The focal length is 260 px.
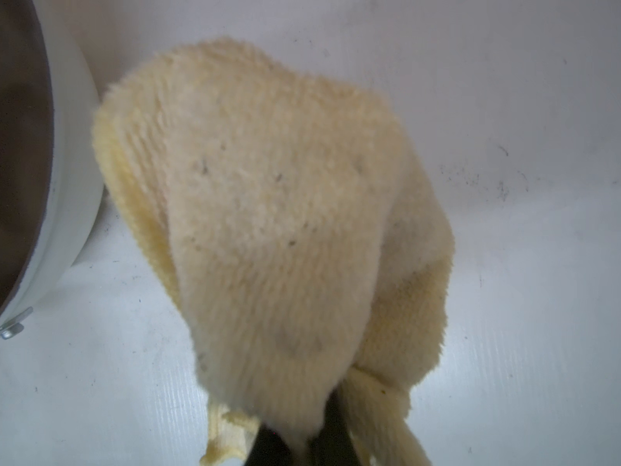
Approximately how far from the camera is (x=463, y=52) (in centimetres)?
19.5

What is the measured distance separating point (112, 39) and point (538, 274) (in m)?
0.390

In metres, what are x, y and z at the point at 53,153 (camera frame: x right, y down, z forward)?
(-0.138, -0.040, 0.129)

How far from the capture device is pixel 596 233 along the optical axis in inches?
7.47

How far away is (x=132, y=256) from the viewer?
0.747 feet

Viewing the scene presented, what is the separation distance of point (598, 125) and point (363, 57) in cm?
16.3

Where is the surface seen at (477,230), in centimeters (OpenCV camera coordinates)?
(11.9, -0.2, 19.7)

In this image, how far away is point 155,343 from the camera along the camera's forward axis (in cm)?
22.9

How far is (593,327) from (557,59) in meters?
0.173

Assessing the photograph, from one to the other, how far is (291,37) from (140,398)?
0.324m

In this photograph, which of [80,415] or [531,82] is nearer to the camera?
[531,82]

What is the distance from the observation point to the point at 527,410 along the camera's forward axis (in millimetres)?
200

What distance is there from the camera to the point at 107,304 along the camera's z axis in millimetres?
233

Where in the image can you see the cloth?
[278, 201]

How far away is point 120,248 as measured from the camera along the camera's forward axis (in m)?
0.229

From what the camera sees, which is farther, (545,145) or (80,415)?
(80,415)

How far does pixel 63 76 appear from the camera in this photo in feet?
0.449

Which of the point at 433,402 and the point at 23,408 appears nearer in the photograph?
the point at 433,402
